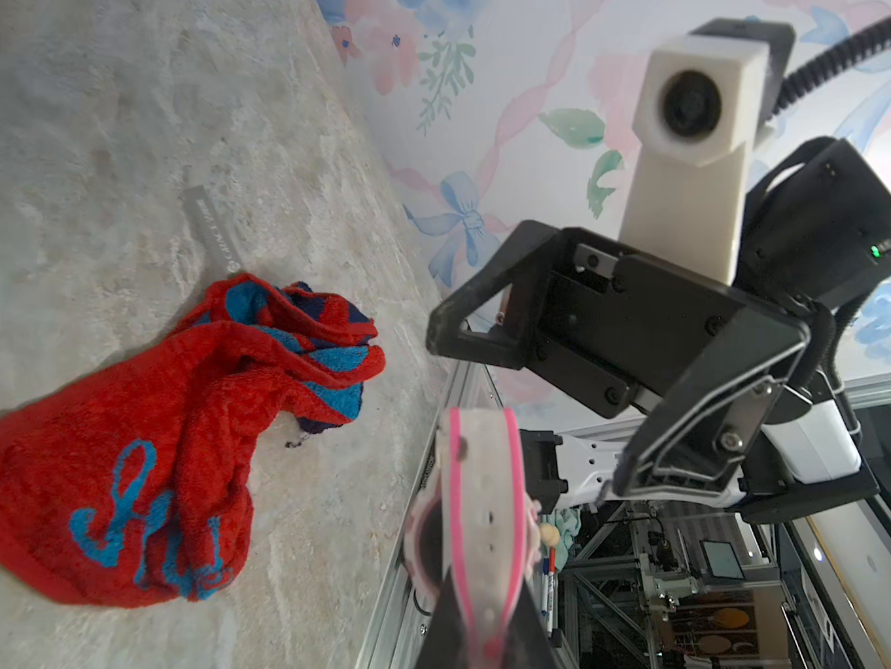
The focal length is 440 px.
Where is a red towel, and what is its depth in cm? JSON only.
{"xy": [90, 447], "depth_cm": 19.8}
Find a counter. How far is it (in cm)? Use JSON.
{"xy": [37, 132], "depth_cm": 21.4}
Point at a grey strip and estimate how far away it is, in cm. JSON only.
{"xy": [212, 228], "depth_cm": 29.7}
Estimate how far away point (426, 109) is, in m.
0.606
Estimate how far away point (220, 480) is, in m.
0.247
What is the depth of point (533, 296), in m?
0.199
